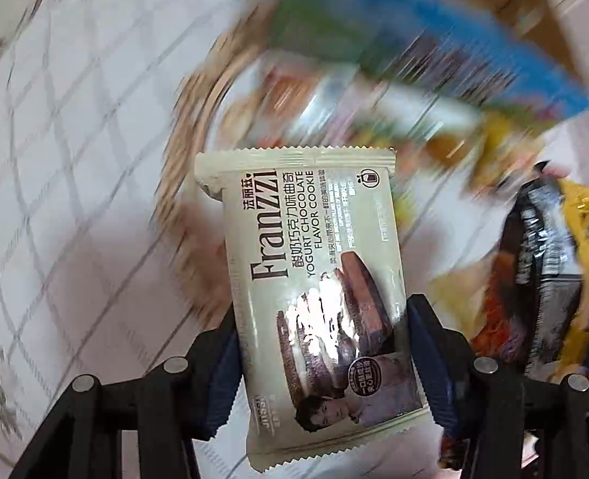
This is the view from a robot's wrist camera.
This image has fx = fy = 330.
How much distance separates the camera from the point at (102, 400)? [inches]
2.8 in or so.
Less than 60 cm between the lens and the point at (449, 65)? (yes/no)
yes
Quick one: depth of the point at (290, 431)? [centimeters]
About 10.2 cm from the camera.
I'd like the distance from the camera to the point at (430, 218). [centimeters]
About 29.5 cm from the camera.
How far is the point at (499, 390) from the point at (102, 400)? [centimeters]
Estimated: 10.2 cm.
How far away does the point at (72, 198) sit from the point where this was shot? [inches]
7.4 in or so.
